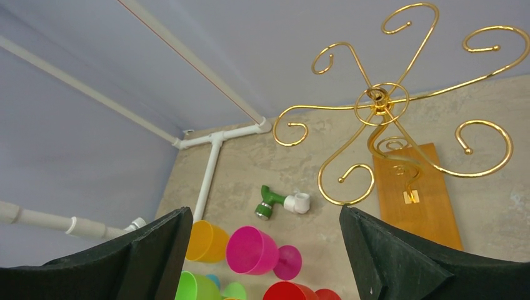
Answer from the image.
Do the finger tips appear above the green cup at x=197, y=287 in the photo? Yes.
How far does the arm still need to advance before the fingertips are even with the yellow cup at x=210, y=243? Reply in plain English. Estimated 6.2 inches.
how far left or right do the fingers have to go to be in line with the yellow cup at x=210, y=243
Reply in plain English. 4.6 inches left, more or less.
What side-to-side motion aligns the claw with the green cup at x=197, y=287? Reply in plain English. 5.2 inches left or so.
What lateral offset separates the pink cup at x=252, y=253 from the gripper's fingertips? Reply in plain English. 1.3 inches left, approximately.
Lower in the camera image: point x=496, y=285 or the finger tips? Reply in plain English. In the camera image, point x=496, y=285 appears lower than the finger tips.
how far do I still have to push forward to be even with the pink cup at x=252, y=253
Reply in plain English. 5.9 inches along the approach axis.
